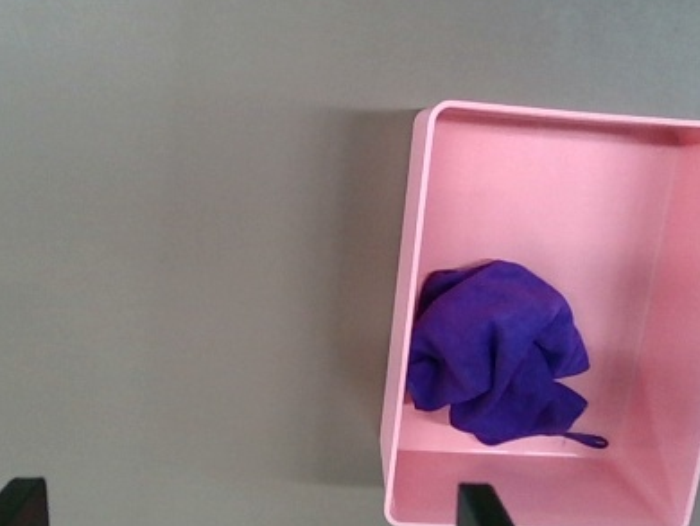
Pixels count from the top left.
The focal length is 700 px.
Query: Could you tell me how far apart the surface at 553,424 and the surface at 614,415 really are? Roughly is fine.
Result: 7 centimeters
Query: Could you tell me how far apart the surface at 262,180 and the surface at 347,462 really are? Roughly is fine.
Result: 27 centimeters
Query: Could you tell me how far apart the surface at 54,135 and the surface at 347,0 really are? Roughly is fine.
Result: 25 centimeters
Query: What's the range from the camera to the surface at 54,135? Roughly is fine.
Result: 53 centimeters
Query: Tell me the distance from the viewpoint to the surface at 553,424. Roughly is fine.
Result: 61 centimeters
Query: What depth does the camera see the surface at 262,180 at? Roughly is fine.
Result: 56 centimeters
